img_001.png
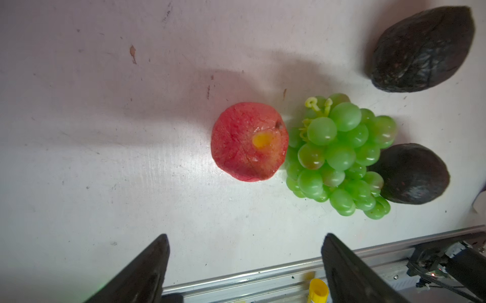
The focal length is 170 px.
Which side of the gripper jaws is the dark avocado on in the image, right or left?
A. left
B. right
B. right
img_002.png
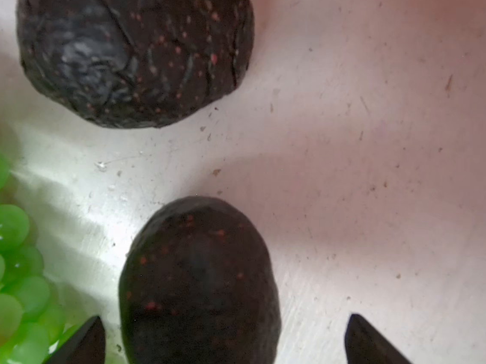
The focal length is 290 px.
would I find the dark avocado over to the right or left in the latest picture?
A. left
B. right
A. left
